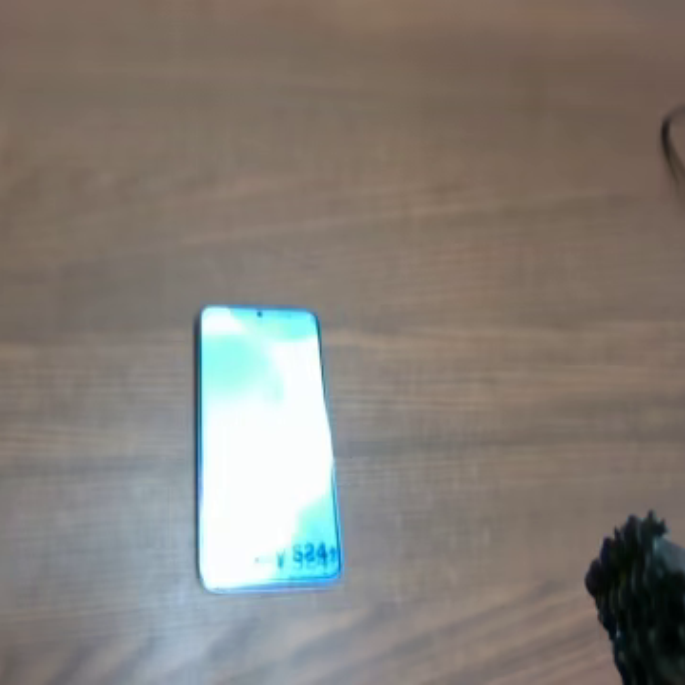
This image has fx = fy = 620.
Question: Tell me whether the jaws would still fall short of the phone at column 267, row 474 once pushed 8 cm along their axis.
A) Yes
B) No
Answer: A) Yes

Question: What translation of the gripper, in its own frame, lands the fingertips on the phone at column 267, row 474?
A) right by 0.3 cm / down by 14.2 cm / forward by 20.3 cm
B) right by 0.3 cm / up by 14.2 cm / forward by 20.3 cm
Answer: A) right by 0.3 cm / down by 14.2 cm / forward by 20.3 cm

